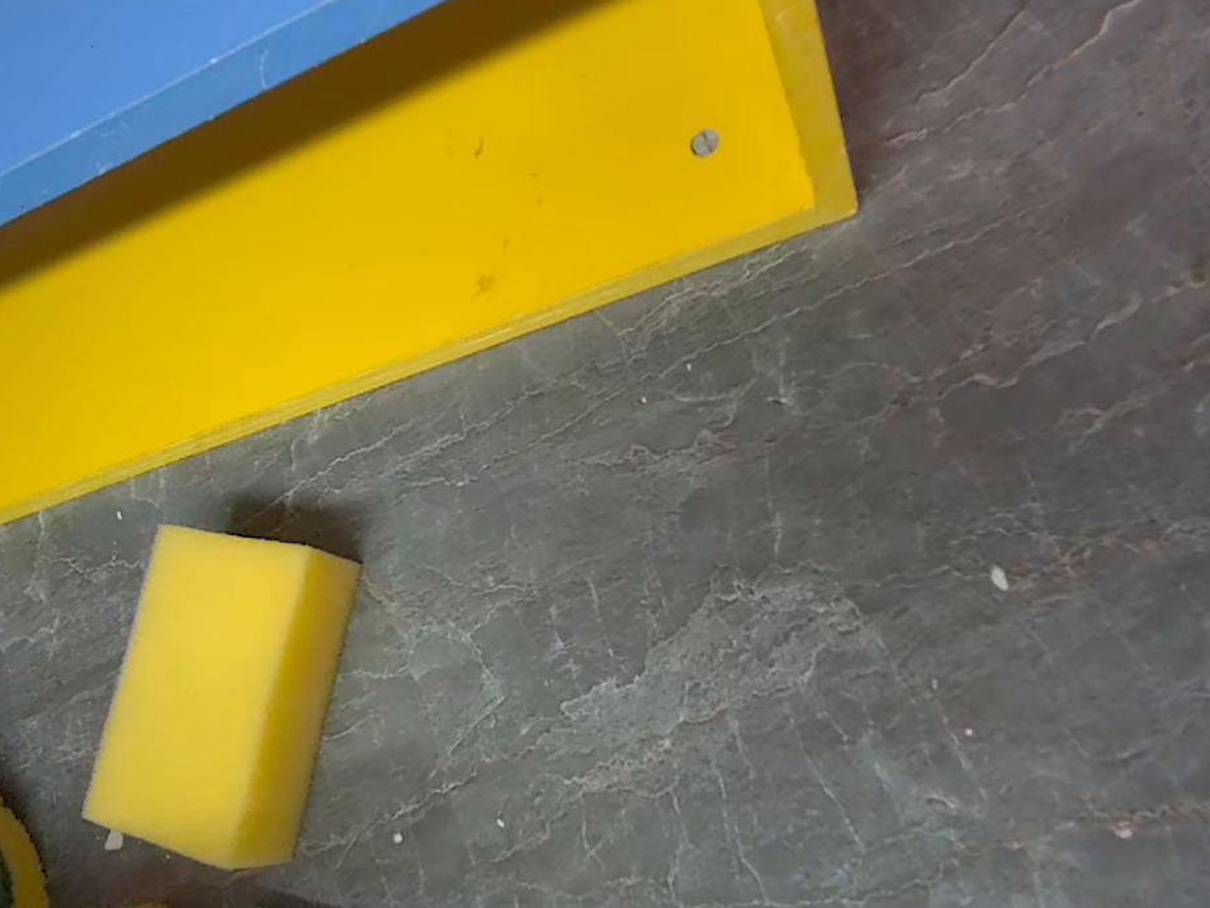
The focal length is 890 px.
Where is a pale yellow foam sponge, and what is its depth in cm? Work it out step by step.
Position in the image: (212, 732)
Edges: (122, 672), (322, 722)
Size in the image = √((322 − 122)² + (722 − 672)²) = 206 px
Actual size ≈ 7.4 cm
Depth = focal length × actual size ÷ size in the image = 890 × 7.4 ÷ 206 = 32.0 cm
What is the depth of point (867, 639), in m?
0.256
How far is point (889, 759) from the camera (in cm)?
24.6
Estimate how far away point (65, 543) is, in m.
0.383
